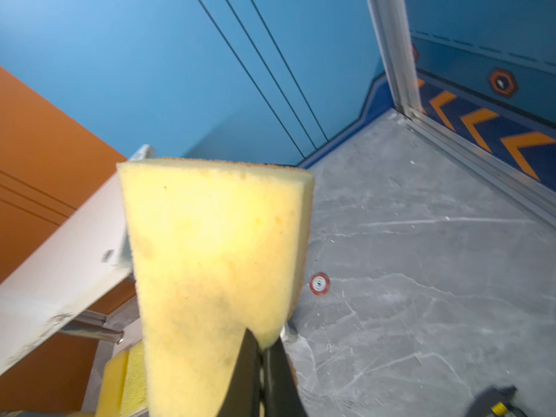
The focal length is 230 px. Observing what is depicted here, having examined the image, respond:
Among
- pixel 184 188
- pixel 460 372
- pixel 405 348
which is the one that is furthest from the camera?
pixel 405 348

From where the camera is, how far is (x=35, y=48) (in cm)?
35.3

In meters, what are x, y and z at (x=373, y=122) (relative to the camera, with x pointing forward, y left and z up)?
(0.605, -0.238, 0.206)

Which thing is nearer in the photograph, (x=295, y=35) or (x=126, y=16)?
(x=126, y=16)

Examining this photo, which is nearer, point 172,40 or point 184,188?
point 184,188

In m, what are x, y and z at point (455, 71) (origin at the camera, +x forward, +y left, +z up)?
(0.417, -0.302, 0.221)

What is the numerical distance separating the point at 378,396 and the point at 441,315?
13.6 centimetres

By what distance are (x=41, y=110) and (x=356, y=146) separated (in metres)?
0.663

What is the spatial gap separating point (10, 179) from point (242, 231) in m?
0.695

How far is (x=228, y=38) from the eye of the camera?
42.1cm

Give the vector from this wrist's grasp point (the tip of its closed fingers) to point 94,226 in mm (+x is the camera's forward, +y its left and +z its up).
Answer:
(175, 217, 28)

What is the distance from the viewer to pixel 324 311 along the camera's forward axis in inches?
16.97

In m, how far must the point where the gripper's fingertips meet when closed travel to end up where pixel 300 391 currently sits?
0.375

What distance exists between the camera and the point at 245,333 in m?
0.087

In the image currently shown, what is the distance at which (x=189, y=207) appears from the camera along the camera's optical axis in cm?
8.3

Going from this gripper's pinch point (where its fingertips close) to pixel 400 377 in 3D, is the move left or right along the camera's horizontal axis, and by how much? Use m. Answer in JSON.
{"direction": "right", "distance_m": 0.172}

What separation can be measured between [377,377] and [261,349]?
35.5 centimetres

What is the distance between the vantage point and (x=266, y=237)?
77 millimetres

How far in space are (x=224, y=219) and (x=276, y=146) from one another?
0.537 metres

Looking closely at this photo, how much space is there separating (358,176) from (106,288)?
0.491 metres

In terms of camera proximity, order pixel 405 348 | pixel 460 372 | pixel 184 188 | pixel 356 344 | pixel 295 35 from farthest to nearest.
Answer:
pixel 295 35, pixel 356 344, pixel 405 348, pixel 460 372, pixel 184 188

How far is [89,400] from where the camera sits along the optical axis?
0.653 metres

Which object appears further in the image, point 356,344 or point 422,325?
point 356,344

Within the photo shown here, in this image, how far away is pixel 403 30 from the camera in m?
0.455

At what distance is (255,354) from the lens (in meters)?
0.076

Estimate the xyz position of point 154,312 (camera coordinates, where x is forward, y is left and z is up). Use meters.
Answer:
(0.100, 0.054, -0.042)

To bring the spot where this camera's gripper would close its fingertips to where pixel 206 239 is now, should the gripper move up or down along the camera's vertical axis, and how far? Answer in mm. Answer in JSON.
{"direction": "up", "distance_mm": 37}
